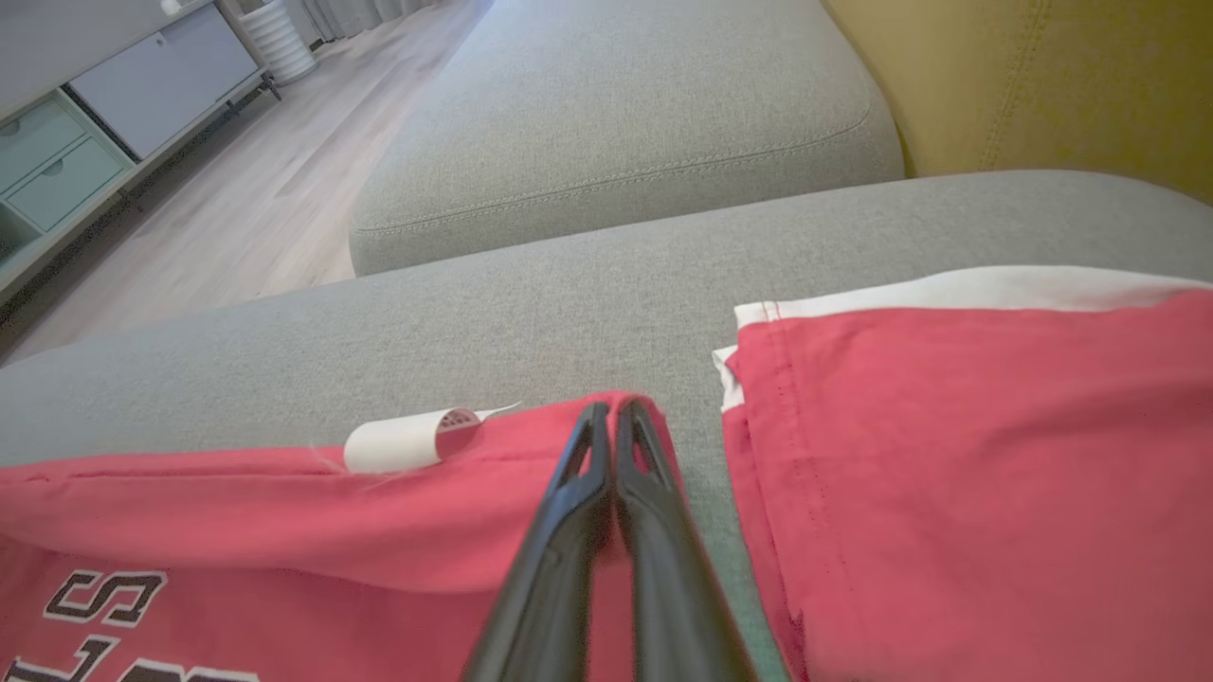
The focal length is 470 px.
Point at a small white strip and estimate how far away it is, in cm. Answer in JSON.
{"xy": [734, 399], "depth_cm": 17.8}
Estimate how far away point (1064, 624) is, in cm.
9.5
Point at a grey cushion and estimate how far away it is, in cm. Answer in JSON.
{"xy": [617, 112], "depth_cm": 41.9}
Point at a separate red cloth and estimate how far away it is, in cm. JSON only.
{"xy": [970, 446], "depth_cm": 12.4}
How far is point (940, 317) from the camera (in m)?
0.163
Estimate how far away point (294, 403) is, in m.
0.243
